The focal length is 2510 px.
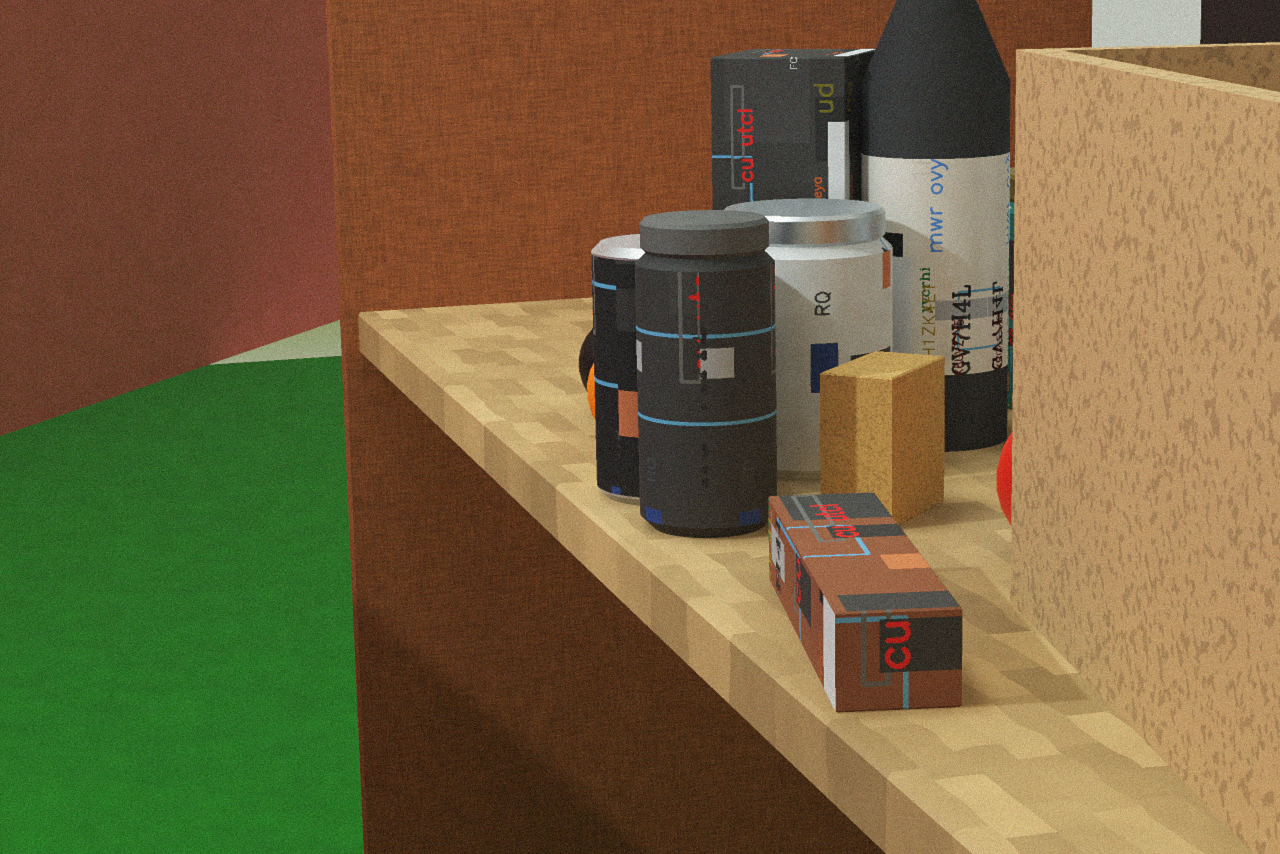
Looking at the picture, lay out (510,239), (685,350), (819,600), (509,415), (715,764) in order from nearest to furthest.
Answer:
1. (819,600)
2. (685,350)
3. (509,415)
4. (510,239)
5. (715,764)

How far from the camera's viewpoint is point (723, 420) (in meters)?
1.106

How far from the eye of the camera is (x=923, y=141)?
125.8 cm

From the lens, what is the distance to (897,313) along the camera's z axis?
50.44 inches

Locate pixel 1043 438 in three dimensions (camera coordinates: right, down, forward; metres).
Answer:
(0.152, 0.004, 0.950)

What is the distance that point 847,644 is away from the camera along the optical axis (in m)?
0.871

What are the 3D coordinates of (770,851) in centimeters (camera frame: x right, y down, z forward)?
(10.1, 32.9, 194.9)

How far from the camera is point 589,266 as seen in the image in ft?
5.970

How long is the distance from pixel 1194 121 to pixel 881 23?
3.611 feet

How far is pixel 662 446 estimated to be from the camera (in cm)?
111.6

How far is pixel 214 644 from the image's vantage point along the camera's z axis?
3.458 meters

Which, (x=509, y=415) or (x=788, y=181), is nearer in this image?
(x=788, y=181)

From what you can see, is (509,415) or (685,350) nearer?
(685,350)

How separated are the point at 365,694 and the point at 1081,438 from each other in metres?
1.020

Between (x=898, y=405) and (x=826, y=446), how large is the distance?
0.039 meters

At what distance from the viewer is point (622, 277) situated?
1163 millimetres

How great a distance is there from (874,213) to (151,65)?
4320 mm
